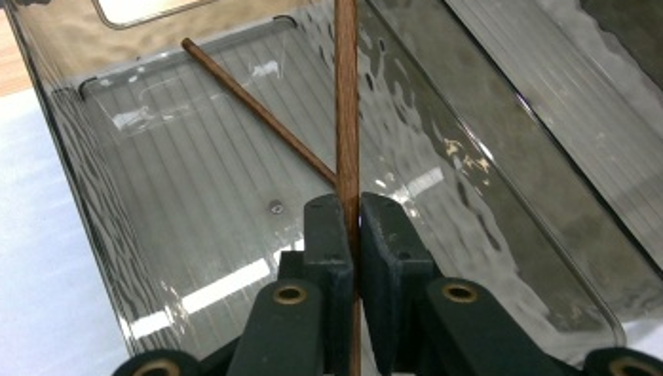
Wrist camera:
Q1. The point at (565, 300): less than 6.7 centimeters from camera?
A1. no

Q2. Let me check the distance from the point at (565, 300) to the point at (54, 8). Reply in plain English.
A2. The distance is about 27.9 centimeters.

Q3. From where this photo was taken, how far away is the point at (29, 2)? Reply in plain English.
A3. It's 20.2 centimeters away.

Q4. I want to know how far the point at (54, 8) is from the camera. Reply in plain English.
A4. Somewhere near 21.0 centimeters.

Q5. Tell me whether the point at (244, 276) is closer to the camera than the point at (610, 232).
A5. no

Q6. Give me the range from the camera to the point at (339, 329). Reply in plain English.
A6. The point at (339, 329) sits about 7.4 centimeters away.

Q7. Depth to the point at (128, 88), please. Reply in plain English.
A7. Approximately 25.1 centimeters.

